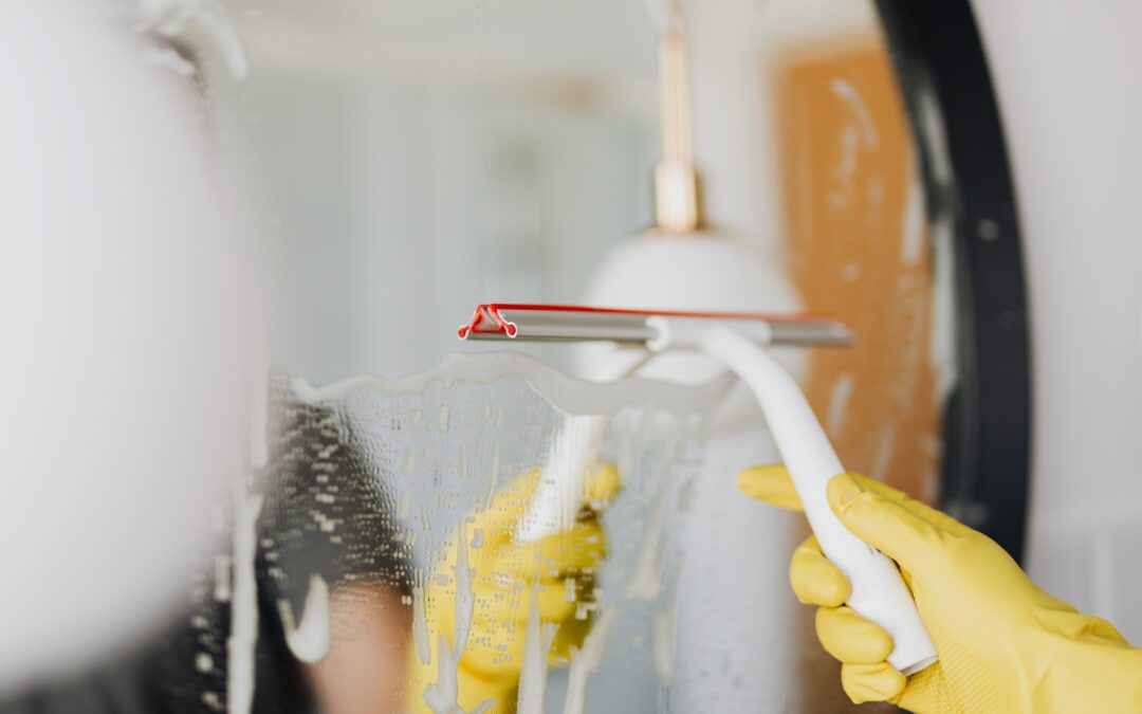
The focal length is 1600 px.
Okay, and how long is the squeegee near (774, 405)?
[A] 180 millimeters
[B] 302 millimeters
=> B
gripper aperture needed for the white squeegee handle near (810, 487)?
[A] 28 millimeters
[B] 14 millimeters
=> A
